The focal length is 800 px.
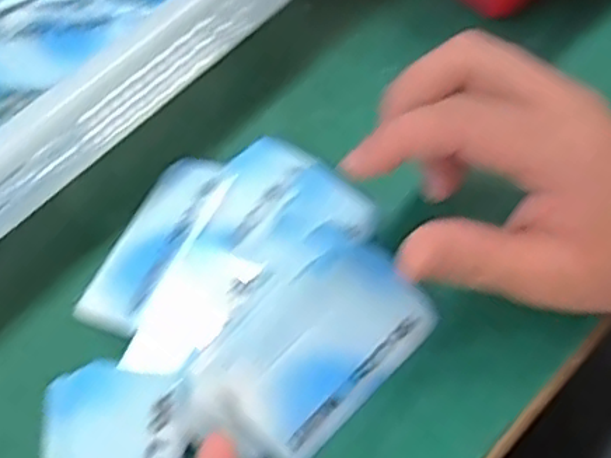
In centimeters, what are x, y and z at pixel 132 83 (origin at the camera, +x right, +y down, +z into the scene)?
(-7.3, -6.1, 33.3)

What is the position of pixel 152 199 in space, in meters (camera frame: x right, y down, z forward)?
(-0.068, -0.013, 0.354)

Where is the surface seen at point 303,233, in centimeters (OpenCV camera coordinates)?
(-0.1, 0.2, 32.3)

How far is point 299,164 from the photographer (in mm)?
348

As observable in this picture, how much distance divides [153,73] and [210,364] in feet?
0.41

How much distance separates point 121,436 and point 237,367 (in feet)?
0.20

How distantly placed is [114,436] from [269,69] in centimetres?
21.3

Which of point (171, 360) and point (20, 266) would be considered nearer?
point (171, 360)

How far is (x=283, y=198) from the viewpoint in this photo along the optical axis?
0.34m

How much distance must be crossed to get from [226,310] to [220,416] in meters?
0.04

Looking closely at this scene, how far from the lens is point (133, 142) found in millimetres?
359

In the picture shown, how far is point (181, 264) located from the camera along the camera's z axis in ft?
1.07

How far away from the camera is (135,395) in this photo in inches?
9.86

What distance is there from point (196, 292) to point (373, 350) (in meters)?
0.07

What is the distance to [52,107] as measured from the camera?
321mm

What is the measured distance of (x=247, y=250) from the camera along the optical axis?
321 mm

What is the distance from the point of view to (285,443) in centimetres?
29.6

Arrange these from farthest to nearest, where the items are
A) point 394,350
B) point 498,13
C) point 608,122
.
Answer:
point 498,13, point 394,350, point 608,122

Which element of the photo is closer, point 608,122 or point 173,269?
point 608,122

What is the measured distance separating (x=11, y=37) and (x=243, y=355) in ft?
0.69

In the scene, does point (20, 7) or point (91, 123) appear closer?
point (91, 123)

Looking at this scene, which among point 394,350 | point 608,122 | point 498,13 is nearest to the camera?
point 608,122

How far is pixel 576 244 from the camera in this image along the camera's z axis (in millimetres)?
274
